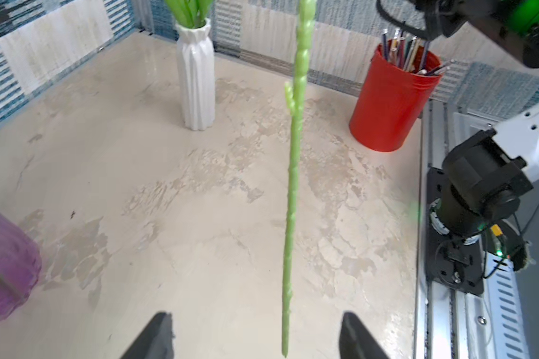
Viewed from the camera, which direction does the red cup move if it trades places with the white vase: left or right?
left
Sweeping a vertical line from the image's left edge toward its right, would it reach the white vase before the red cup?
yes
